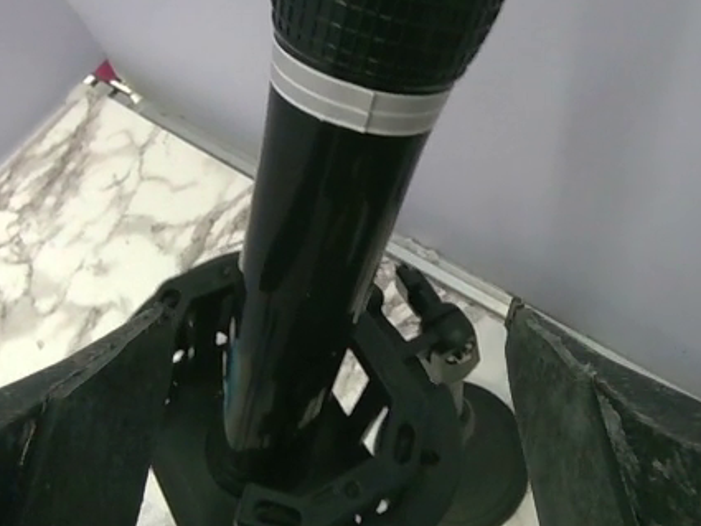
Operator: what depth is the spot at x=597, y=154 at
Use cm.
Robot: 35.2cm
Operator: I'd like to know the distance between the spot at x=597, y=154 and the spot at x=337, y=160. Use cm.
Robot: 27.0cm
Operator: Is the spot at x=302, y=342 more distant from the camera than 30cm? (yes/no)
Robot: no
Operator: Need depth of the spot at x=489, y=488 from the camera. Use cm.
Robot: 44.2cm
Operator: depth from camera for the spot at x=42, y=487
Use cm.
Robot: 9.2cm
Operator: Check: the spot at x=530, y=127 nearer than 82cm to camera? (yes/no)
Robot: yes
